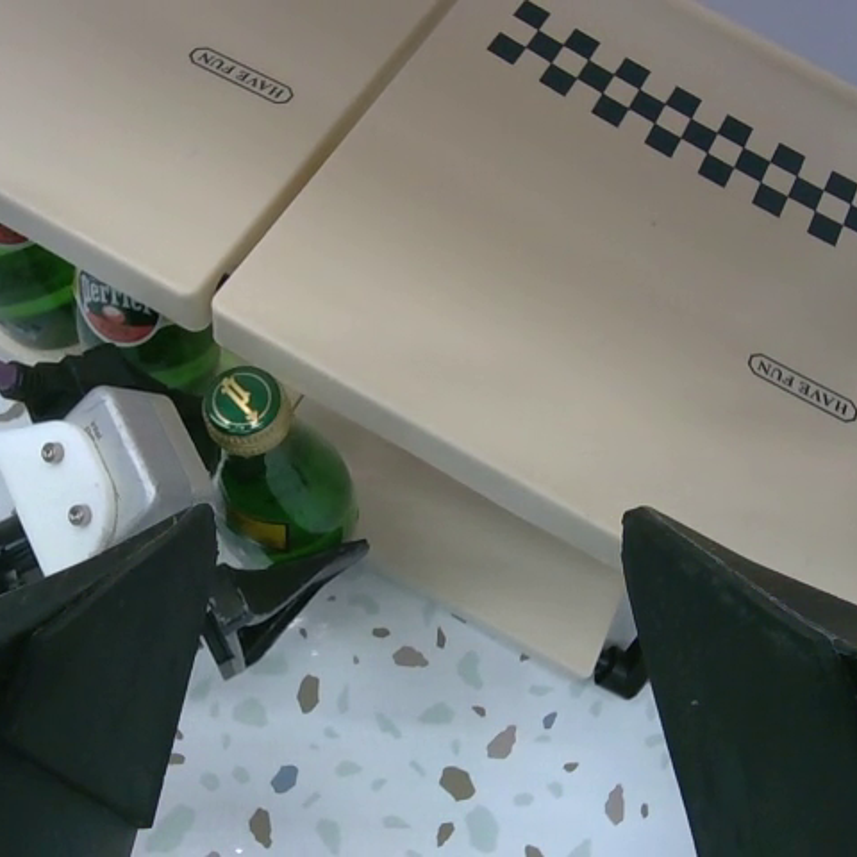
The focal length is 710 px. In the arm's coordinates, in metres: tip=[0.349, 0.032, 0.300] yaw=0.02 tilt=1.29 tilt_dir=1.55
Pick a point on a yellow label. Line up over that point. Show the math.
Yellow label: at (268, 534)
Going straight down, the gripper lands at: (351, 664)
Offset right in the image ≈ -0.043 m
Offset up in the image ≈ 0.039 m
Image right, in the arm's axes = (cos(yaw), sin(yaw)) = (cos(0.02), sin(0.02)) = (1.000, 0.020)
Image up, in the arm's axes = (-sin(yaw), cos(yaw)) = (-0.020, 1.000)
Move = offset right × image right + offset up × image up = -0.043 × (1.000, 0.020) + 0.039 × (-0.020, 1.000) = (-0.044, 0.038) m
Goal = tip + move = (0.349, 0.032) + (-0.044, 0.038) = (0.305, 0.070) m
Length of the move = √((-0.044)² + 0.038²) = 0.058 m
Lined up before the move (within 0.02 m)? 0.058 ≥ 0.02, so no
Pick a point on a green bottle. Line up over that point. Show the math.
Green bottle: at (284, 481)
Going straight down, the gripper lands at: (351, 664)
Offset right in the image ≈ -0.037 m
Offset up in the image ≈ 0.056 m
Image right, in the arm's axes = (cos(yaw), sin(yaw)) = (cos(0.02), sin(0.02)) = (1.000, 0.020)
Image up, in the arm's axes = (-sin(yaw), cos(yaw)) = (-0.020, 1.000)
Move = offset right × image right + offset up × image up = -0.037 × (1.000, 0.020) + 0.056 × (-0.020, 1.000) = (-0.038, 0.055) m
Goal = tip + move = (0.349, 0.032) + (-0.038, 0.055) = (0.311, 0.087) m
Length of the move = √((-0.038)² + 0.055²) = 0.067 m
Lined up before the move (within 0.02 m)? 0.067 ≥ 0.02, so no
